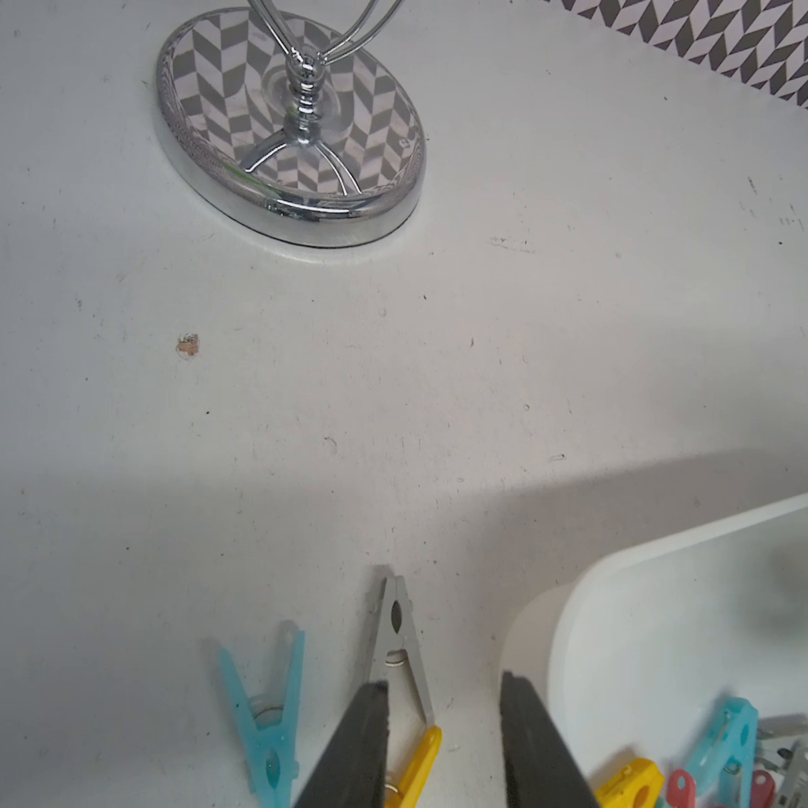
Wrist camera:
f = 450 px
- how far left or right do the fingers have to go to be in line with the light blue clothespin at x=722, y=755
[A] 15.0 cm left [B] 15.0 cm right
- [B]
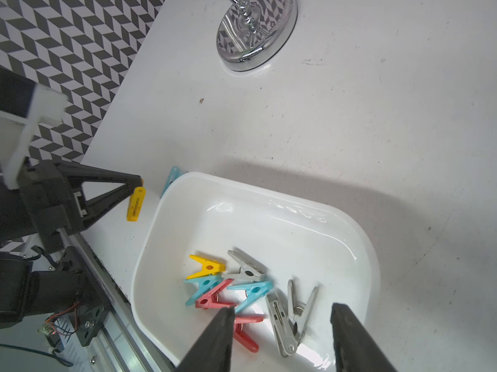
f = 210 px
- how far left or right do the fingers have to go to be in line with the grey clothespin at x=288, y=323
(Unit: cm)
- 1.9 cm right
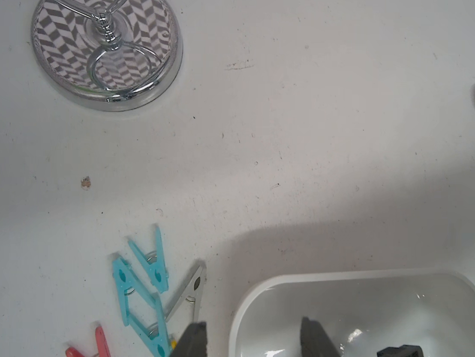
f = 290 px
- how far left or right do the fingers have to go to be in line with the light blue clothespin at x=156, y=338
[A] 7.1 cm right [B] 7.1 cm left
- [B]
